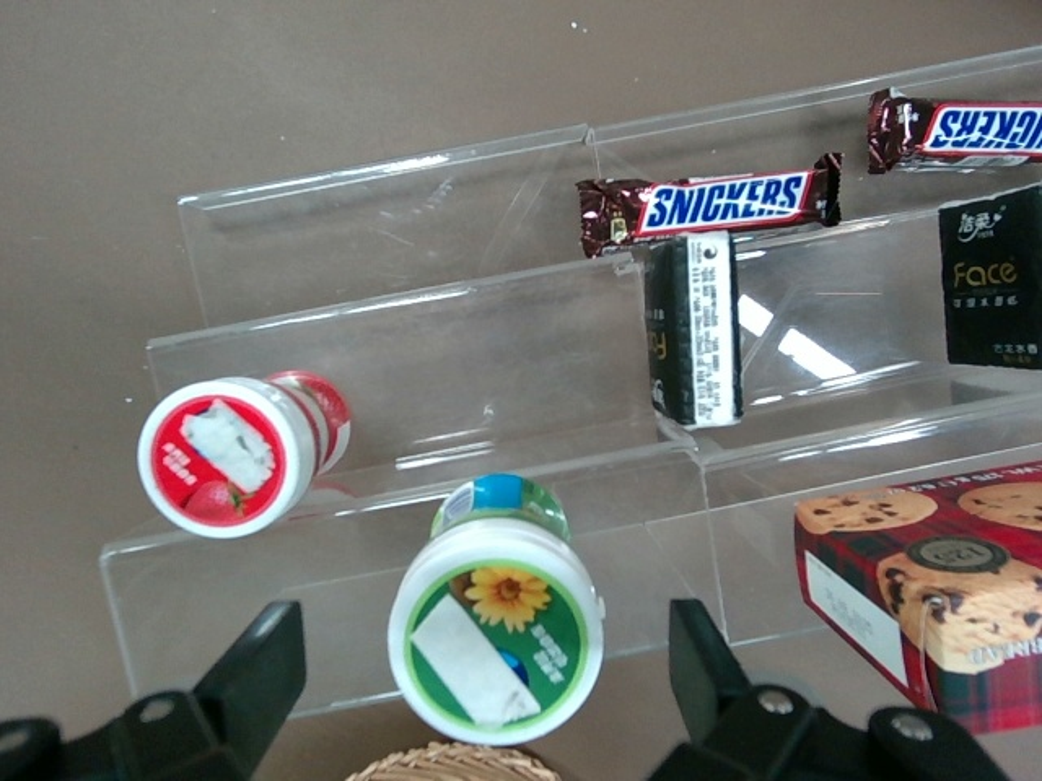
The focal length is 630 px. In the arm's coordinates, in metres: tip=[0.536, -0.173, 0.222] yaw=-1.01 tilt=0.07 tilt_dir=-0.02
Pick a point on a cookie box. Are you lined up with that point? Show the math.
Cookie box: at (930, 571)
Going straight down, the gripper lands at: (489, 606)
Error right in the picture ≈ 0.120 m
Error up in the picture ≈ 0.000 m
Picture right, in the arm's axes = (cos(yaw), sin(yaw)) = (cos(-1.01), sin(-1.01)) = (0.532, -0.847)
Picture up, in the arm's axes = (-sin(yaw), cos(yaw)) = (0.847, 0.532)
Move = error right × picture right + error up × picture up = 0.120 × (0.532, -0.847) + 0.000 × (0.847, 0.532) = (0.064, -0.102) m
New position = tip + move = (0.536, -0.173) + (0.064, -0.102) = (0.600, -0.275) m
Distance to move = √(0.064² + (-0.102)²) = 0.120 m
Lined up (within 0.02 m)? 0.120 ≥ 0.02, so no
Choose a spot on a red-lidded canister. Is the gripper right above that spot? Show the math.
Red-lidded canister: at (228, 458)
Going straight down, the gripper lands at: (489, 606)
Error right in the picture ≈ -0.089 m
Error up in the picture ≈ 0.029 m
Picture right, in the arm's axes = (cos(yaw), sin(yaw)) = (cos(-1.01), sin(-1.01)) = (0.532, -0.847)
Picture up, in the arm's axes = (-sin(yaw), cos(yaw)) = (0.847, 0.532)
Move = error right × picture right + error up × picture up = -0.089 × (0.532, -0.847) + 0.029 × (0.847, 0.532) = (-0.023, 0.091) m
New position = tip + move = (0.536, -0.173) + (-0.023, 0.091) = (0.513, -0.082) m
Distance to move = √((-0.023)² + 0.091²) = 0.094 m
Lined up (within 0.02 m)? 0.094 ≥ 0.02, so no
